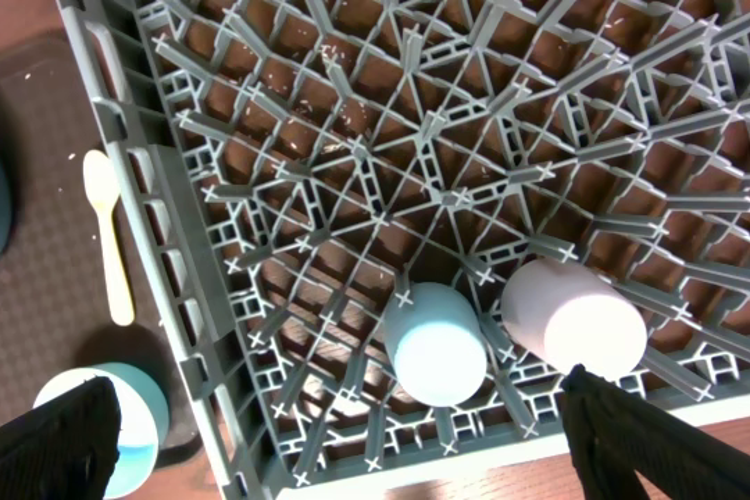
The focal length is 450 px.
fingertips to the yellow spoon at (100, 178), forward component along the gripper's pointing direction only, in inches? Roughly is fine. It's 13 inches.
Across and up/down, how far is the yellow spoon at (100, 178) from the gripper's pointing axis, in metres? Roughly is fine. Shift 0.21 metres to the left and 0.04 metres down.
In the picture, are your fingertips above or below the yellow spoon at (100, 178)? In the picture, the fingertips are below the yellow spoon at (100, 178).
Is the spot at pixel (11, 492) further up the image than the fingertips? No.
